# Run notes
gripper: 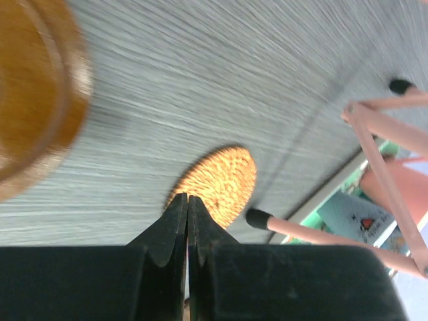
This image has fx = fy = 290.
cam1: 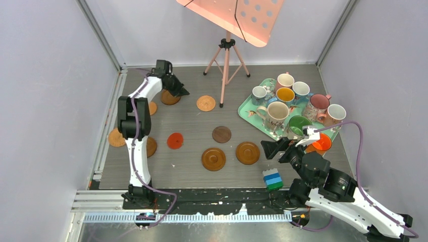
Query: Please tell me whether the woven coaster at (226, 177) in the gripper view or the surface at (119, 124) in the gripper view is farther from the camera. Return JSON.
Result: {"result": "woven coaster at (226, 177) in the gripper view"}
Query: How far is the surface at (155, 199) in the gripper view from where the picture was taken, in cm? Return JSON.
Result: {"result_cm": 20.5}
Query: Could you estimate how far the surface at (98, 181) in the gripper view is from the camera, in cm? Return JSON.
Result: {"result_cm": 16.4}
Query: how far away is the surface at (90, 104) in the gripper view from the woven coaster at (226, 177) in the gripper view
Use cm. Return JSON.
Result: {"result_cm": 12.9}
